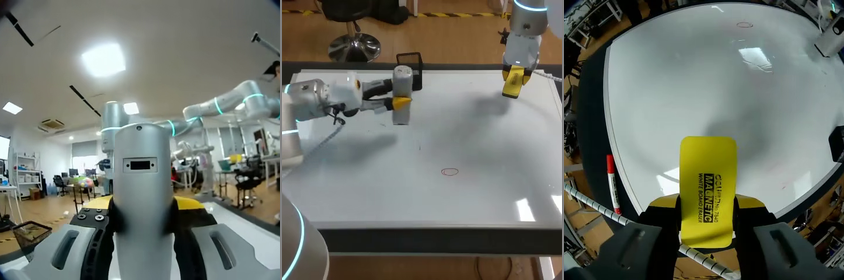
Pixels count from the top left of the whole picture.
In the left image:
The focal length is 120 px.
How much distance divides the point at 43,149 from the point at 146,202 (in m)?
5.626

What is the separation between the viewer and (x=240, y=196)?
162.5 cm

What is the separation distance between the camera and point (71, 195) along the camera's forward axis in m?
4.009

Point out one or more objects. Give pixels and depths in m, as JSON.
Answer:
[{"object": "probe", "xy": [142, 187], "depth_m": 0.079}]

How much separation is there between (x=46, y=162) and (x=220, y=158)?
23.785 ft

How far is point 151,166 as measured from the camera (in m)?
0.083

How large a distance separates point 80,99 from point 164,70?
6.562ft

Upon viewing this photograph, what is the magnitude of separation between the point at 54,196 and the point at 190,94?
561.7 centimetres

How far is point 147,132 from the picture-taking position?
0.089 metres

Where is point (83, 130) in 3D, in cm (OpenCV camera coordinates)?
(-214.6, -37.4, 431.7)

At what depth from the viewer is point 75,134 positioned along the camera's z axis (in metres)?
4.512

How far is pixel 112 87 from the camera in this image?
2.421 meters

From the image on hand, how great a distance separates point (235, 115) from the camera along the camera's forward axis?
367.2 centimetres

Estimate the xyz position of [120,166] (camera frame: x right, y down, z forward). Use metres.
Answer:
(-0.014, 0.019, 0.087)

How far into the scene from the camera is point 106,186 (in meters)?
0.398

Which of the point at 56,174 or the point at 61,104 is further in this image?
the point at 56,174

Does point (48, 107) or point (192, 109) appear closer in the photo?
point (192, 109)

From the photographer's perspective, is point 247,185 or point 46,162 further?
point 46,162
